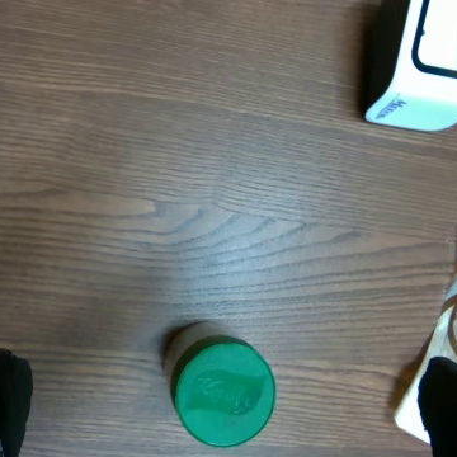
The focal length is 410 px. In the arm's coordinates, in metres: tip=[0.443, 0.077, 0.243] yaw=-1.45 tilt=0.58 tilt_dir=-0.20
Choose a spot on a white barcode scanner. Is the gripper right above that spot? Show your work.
White barcode scanner: pixel (437, 43)
Where the gripper would land: (155, 298)
Offset right in the image: about 0.212 m
Offset up in the image: about 0.206 m
Image right, in the arm's axes = (cos(yaw), sin(yaw)) = (cos(-1.45), sin(-1.45)) = (0.121, -0.993)
Image up, in the arm's axes = (-sin(yaw), cos(yaw)) = (0.993, 0.121)
Move = offset right * image right + offset up * image up = 0.212 * (0.121, -0.993) + 0.206 * (0.993, 0.121) = (0.230, -0.186) m
New position = tip + move = (0.443, 0.077) + (0.230, -0.186) = (0.673, -0.109) m
Length of the move = sqrt(0.230^2 + (-0.186)^2) = 0.296 m
Lined up (within 0.02 m)? 0.296 >= 0.02, so no
